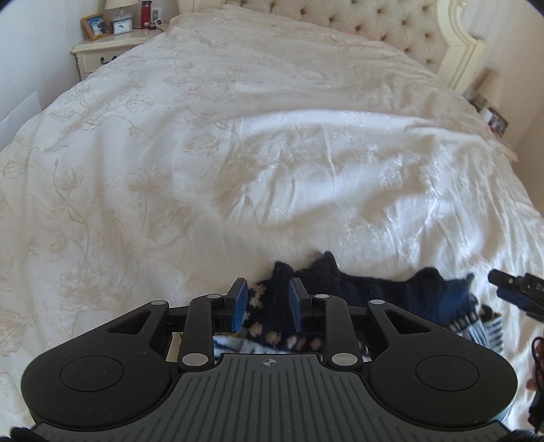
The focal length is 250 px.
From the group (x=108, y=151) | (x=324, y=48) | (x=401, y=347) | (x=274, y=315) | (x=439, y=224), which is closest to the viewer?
(x=401, y=347)

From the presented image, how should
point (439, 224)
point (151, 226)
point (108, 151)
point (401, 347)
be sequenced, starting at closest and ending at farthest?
point (401, 347), point (151, 226), point (108, 151), point (439, 224)

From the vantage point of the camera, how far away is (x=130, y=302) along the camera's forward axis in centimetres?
20.8

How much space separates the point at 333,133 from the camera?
44.2 centimetres

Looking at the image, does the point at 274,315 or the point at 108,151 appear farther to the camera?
the point at 108,151

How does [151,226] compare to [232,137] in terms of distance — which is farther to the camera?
[232,137]

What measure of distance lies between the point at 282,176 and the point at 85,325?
0.293 meters

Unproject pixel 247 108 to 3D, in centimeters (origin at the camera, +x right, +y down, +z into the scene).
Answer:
(-3.9, -22.6, 44.1)

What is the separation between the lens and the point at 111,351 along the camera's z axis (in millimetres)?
57

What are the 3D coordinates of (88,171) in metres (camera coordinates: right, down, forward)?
(-0.251, -0.079, 0.282)

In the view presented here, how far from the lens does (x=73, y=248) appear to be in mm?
224

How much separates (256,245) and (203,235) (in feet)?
0.187

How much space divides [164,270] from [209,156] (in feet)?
0.622

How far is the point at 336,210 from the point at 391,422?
0.989 ft

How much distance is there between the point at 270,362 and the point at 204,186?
27.7cm

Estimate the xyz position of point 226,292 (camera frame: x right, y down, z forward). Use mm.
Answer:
(-39, 59, 225)

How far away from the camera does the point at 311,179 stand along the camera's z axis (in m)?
0.347

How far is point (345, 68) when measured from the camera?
743 mm

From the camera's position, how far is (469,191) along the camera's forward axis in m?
0.476

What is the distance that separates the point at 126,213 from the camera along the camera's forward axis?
0.848 ft

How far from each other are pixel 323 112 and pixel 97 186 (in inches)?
16.66

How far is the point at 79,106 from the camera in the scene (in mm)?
354

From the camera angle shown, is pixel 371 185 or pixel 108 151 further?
pixel 371 185
